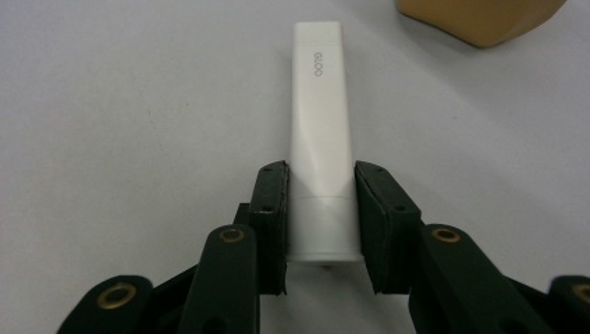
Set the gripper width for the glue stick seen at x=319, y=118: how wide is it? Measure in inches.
0.7 inches
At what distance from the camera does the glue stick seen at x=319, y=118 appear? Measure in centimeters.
8.8 centimeters
